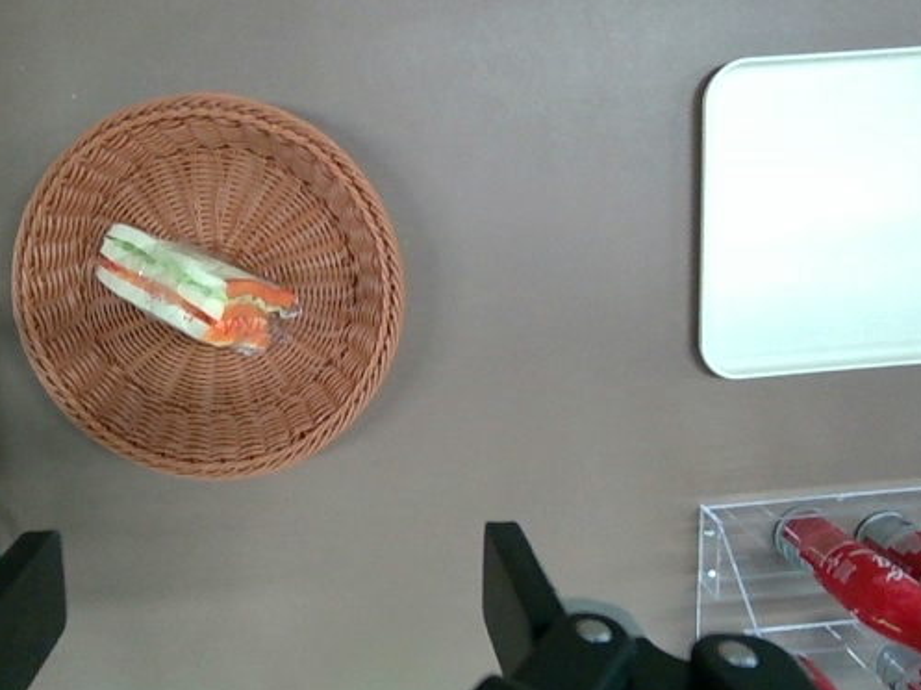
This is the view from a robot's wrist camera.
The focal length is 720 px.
(1) how much to nudge the hand left or right for the sandwich at [197, 288]
Solution: left 10.3 cm
(2) If I'm looking through this camera, how far away is the sandwich at [197, 288]?
Solution: 47.7 cm
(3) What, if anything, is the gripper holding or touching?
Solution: Nothing that can be seen
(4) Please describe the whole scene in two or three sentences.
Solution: A round woven basket with a wrapped sandwich in it sits on a plain grey surface. A white tray is at the upper right, and a clear rack holding red bottles is at the lower right. Black gripper parts show along the bottom edge.
(5) how much up/down does the arm need to go, in the gripper's frame, to face the sandwich at [197, 288] straight on
Solution: up 0.2 cm
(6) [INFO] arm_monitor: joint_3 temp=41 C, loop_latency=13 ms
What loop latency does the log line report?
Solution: The log line reports a loop latency of 13 ms.
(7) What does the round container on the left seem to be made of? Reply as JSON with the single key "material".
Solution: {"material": "woven wicker"}
(8) In your own frame, how far and which ways do you need to move to touch the round reddish-brown basket at [315, 191]?
Solution: left 3.1 cm, up 6.2 cm, forward 41.8 cm
